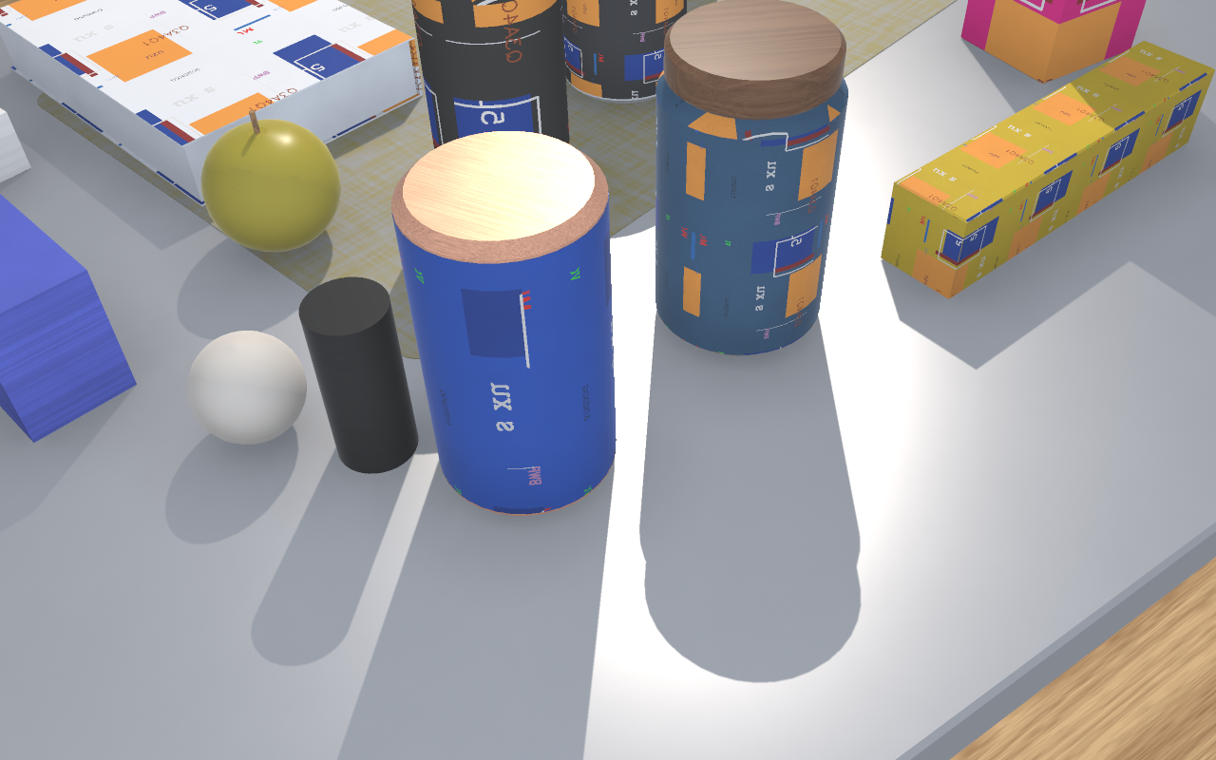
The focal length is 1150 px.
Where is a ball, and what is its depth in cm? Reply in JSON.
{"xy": [247, 388], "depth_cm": 41.0}
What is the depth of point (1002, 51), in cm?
62.8
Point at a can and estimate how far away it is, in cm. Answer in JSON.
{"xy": [512, 316], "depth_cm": 34.0}
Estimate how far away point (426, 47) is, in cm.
48.1
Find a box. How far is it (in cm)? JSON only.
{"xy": [1041, 167], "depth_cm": 48.5}
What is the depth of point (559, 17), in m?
0.48
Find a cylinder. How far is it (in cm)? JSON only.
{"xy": [360, 372], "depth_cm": 39.1}
